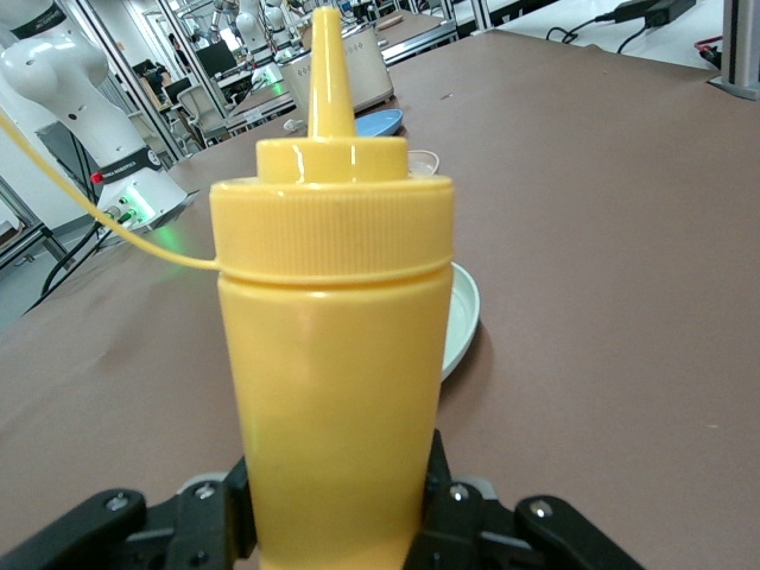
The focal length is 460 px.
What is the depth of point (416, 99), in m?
1.077
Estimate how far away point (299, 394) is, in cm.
9.0
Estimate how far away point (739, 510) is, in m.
0.206
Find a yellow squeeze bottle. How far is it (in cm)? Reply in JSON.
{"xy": [334, 242], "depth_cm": 8.1}
